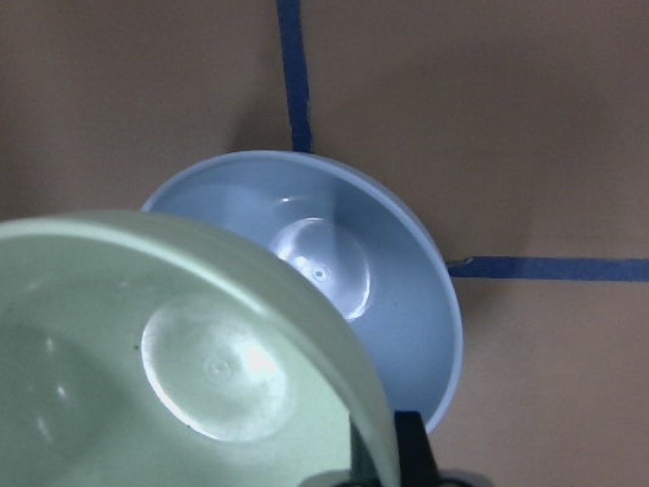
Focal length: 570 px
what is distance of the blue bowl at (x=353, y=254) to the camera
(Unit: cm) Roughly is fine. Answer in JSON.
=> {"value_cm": 25}
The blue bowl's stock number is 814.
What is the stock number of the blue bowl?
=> 814
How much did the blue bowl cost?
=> I can't tell the blue bowl's price from what I see.
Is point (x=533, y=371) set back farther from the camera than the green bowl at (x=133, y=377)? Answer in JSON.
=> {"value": true}
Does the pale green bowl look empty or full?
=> Empty
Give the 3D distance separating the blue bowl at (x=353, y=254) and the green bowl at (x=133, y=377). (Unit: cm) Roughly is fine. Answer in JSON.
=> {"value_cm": 11}
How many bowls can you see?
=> Two
